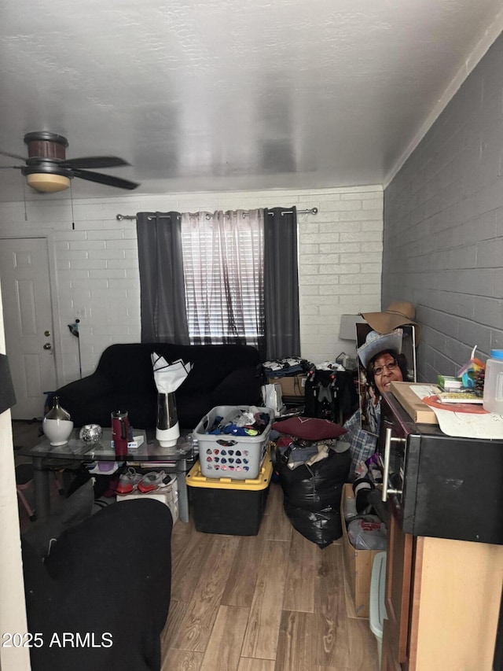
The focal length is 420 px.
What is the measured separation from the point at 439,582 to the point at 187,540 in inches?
65.6

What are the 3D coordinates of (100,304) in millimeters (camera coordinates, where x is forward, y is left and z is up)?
(4414, 1608, 326)

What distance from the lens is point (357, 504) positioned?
2049 mm

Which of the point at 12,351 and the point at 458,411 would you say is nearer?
the point at 458,411

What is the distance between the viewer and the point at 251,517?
235 centimetres

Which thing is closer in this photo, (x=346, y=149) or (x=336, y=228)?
(x=346, y=149)

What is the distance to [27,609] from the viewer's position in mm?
1062

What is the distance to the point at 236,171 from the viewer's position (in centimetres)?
331

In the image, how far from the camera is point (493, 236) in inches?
54.7

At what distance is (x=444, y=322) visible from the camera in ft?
6.36

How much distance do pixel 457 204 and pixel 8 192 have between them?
153 inches

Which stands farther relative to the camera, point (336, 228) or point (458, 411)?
point (336, 228)

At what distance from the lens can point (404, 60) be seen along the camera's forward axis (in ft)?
5.43

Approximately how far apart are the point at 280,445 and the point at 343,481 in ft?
1.47

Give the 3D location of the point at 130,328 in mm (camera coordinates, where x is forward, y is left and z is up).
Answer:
(4387, 1283, 75)

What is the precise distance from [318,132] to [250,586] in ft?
8.12

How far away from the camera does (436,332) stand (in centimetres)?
206

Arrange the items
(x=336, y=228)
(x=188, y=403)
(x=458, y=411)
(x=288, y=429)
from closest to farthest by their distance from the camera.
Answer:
(x=458, y=411)
(x=288, y=429)
(x=188, y=403)
(x=336, y=228)

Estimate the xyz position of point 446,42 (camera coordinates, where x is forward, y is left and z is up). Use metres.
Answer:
(1.53, -0.72, 1.08)

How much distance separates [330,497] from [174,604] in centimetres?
94

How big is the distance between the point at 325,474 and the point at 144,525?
1.16 meters

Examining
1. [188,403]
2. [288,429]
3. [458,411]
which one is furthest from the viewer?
[188,403]

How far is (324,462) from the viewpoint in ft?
7.52
